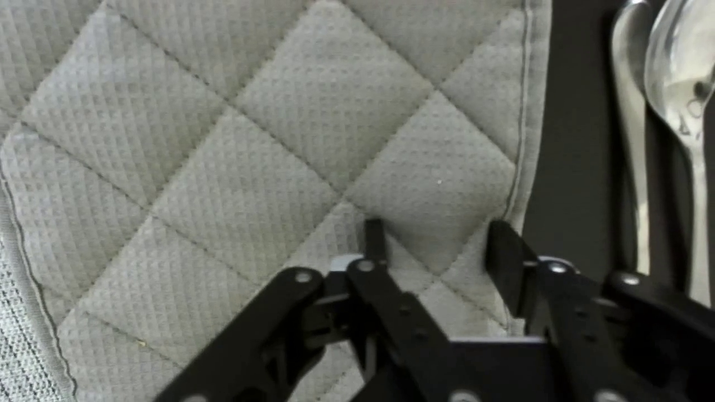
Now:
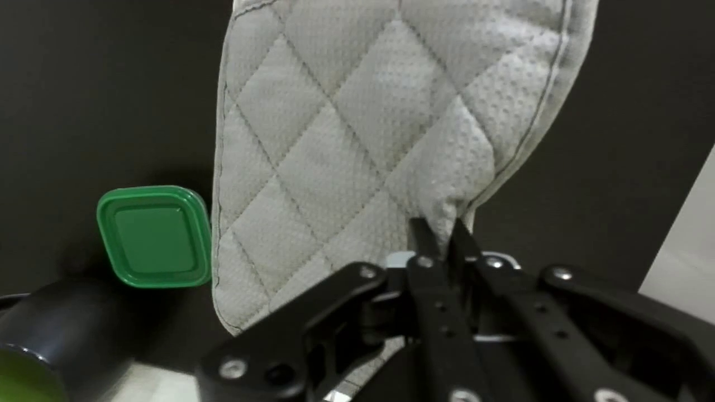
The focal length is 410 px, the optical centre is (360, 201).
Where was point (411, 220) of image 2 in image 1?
moved
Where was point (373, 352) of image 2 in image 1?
on the gripper
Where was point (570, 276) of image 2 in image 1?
on the gripper
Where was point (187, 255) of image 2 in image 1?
out of view
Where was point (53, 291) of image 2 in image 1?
out of view
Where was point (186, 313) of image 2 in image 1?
out of view
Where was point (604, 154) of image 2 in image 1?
out of view
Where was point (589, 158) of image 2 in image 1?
out of view
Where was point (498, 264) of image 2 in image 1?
on the gripper
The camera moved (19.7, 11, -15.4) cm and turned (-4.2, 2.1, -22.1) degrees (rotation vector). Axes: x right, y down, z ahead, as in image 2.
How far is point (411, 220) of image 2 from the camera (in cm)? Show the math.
Same point in image 1: it moved, so can't triangulate
Depth: about 16.4 cm
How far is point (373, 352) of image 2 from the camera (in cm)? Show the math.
Same point in image 1: it moves with the camera, so can't triangulate
Depth: about 12.2 cm
